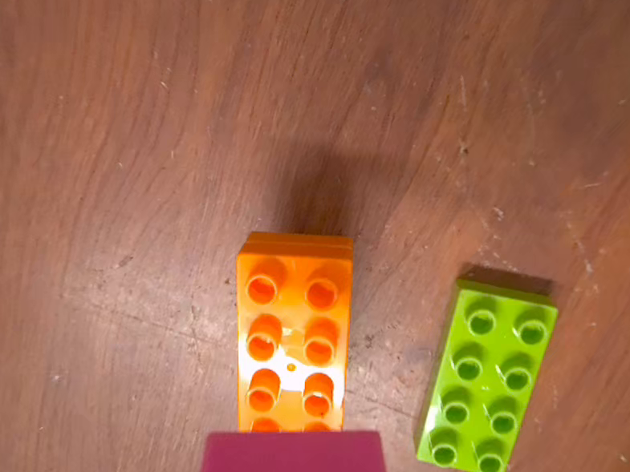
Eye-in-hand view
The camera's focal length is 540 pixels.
Q: Give the depth of pixel 460,436 relative to the camera.
[A] 11.9 centimeters
[B] 18.8 centimeters
A: [B] 18.8 centimeters
Q: What distance separates pixel 111,446 from pixel 362,5?
[A] 32.4 centimeters
[B] 18.2 centimeters
A: [B] 18.2 centimeters
Q: Tell me the distance between the camera and pixel 111,446.
[A] 30.5 centimeters
[B] 21.6 centimeters
A: [B] 21.6 centimeters
Q: Pixel 441,106 from pixel 460,436, distance?
[A] 19.3 centimeters
[B] 10.5 centimeters
A: [B] 10.5 centimeters
Q: whats closer to the camera pixel 442,61 or pixel 220,397
[A] pixel 442,61
[B] pixel 220,397
A: [A] pixel 442,61
Q: For this photo, is pixel 107,227 or pixel 362,5 closer to the camera?
[A] pixel 107,227
[B] pixel 362,5
A: [B] pixel 362,5
Q: Give me the range from the camera to pixel 441,106.
[A] 17.1 centimeters
[B] 9.3 centimeters
[C] 31.5 centimeters
A: [A] 17.1 centimeters
Q: how far pixel 442,61 from pixel 220,397
[A] 4.0 centimeters
[B] 7.3 centimeters
[C] 13.6 centimeters
A: [C] 13.6 centimeters
